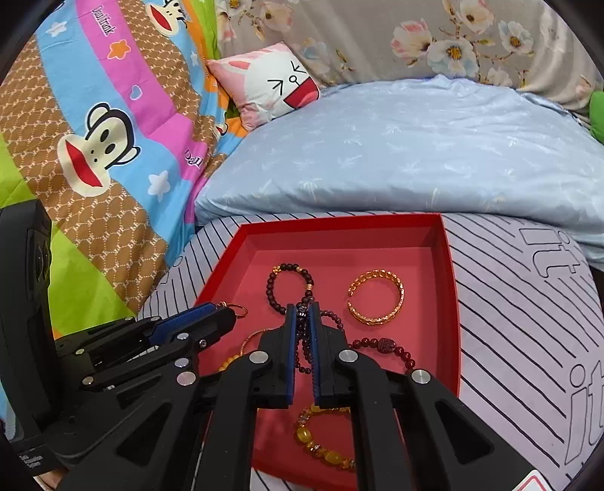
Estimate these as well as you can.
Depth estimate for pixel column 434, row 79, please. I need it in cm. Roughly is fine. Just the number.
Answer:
61
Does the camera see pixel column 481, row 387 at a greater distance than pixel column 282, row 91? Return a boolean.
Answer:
False
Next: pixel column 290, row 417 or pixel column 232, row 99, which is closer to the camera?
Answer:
pixel column 290, row 417
